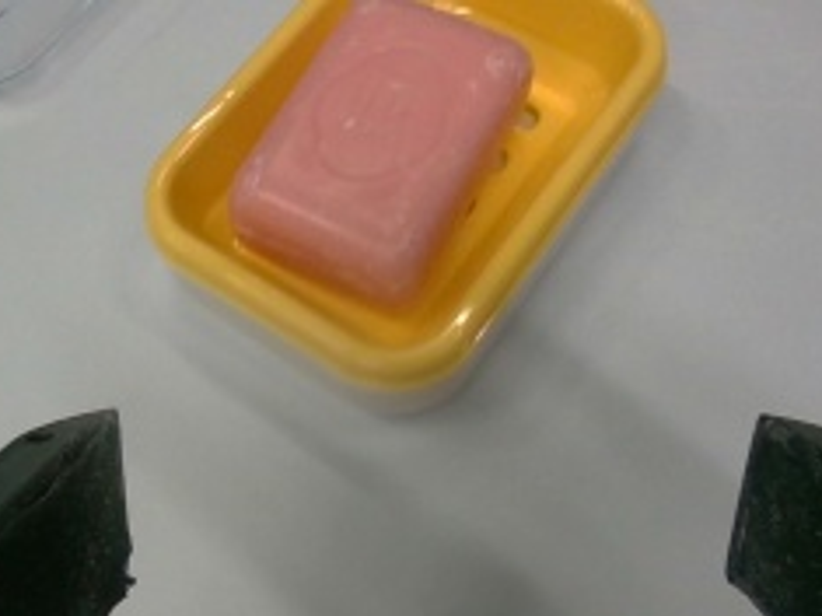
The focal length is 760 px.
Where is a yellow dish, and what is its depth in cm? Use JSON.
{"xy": [397, 351], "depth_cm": 17.2}
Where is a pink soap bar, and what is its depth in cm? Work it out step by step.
Position in the image: (365, 166)
Opposite edges: (296, 91), (469, 197)
Size in pixels = √((469 − 296)² + (197 − 91)²) = 203 px
Physical size ≈ 5.2 cm
Depth = focal length × physical size / size in pixels = 760 × 5.2 / 203 = 19.5 cm
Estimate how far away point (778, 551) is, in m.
0.087
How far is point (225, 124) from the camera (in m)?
0.200
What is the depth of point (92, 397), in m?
0.214
